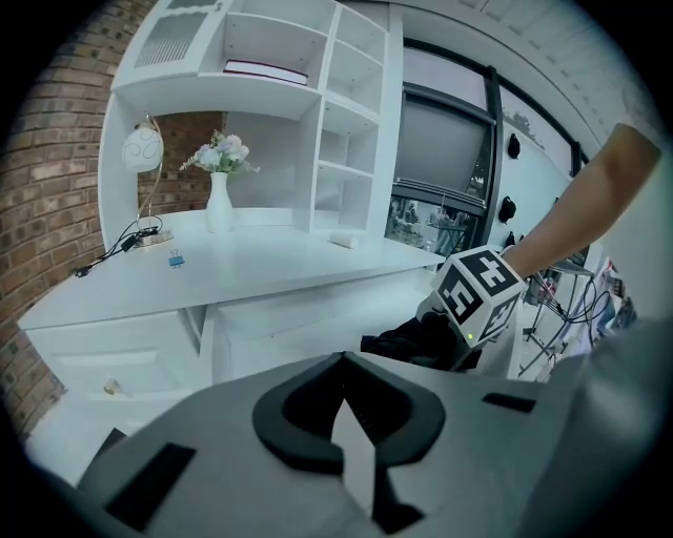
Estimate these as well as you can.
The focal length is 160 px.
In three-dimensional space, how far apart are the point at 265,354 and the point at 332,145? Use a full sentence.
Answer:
Measured in 3D, the distance from the point at 265,354 to the point at 332,145 is 35.6 in.
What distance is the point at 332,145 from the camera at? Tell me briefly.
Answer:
The point at 332,145 is at a depth of 26.7 in.
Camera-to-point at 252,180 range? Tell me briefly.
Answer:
The depth at the point at 252,180 is 32.6 in.
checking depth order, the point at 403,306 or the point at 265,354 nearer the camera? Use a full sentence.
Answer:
Between the point at 403,306 and the point at 265,354, the one more in the foreground is the point at 265,354.
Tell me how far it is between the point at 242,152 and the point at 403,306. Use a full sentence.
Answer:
A straight line from the point at 242,152 to the point at 403,306 would be 27.4 in long.
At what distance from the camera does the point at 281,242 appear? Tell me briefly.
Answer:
The point at 281,242 is at a depth of 15.4 in.
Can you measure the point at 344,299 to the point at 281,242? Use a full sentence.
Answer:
Between the point at 344,299 and the point at 281,242, the distance is 8.6 in.
